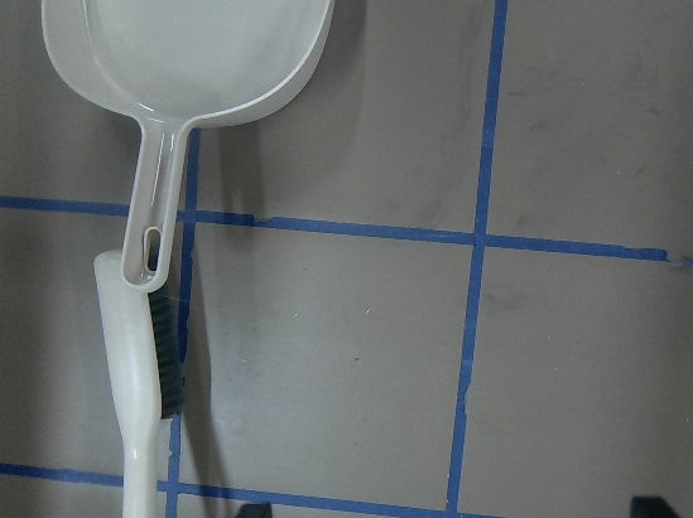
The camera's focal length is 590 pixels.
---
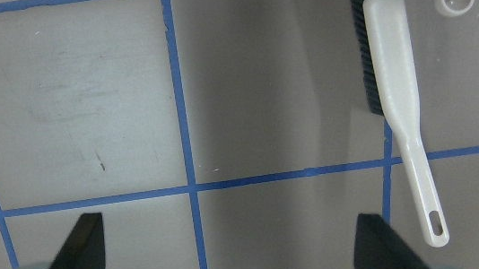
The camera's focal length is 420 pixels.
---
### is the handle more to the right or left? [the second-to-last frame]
left

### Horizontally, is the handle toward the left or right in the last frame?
right

